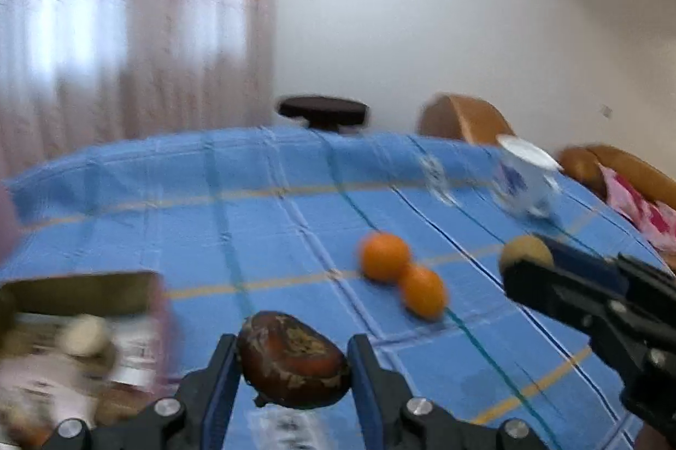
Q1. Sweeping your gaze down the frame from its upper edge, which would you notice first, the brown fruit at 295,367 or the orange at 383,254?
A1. the orange

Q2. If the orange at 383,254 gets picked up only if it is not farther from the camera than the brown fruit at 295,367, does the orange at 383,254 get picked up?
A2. no

